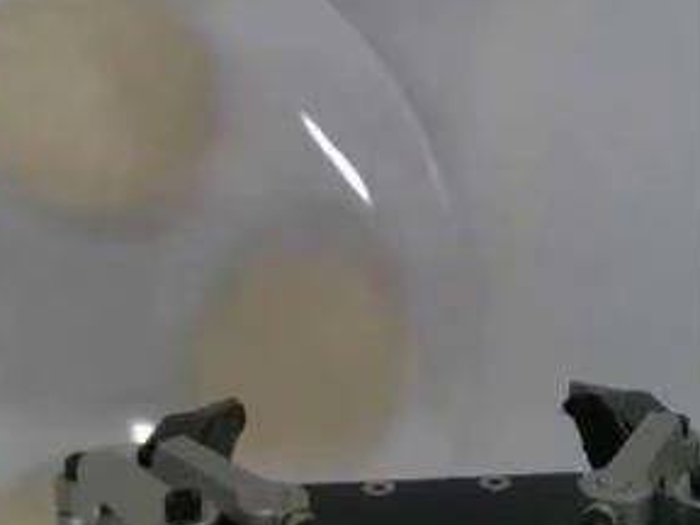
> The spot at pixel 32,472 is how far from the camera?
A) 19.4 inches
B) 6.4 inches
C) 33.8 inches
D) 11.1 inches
D
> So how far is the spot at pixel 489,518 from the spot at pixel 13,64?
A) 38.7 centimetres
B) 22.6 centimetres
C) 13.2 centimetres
B
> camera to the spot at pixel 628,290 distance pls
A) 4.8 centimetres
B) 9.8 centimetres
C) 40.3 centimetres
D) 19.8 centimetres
C
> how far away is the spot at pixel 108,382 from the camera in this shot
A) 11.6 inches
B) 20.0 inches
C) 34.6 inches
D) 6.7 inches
A
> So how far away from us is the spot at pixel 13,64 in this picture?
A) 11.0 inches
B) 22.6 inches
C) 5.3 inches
A
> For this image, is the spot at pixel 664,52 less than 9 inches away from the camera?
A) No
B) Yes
A
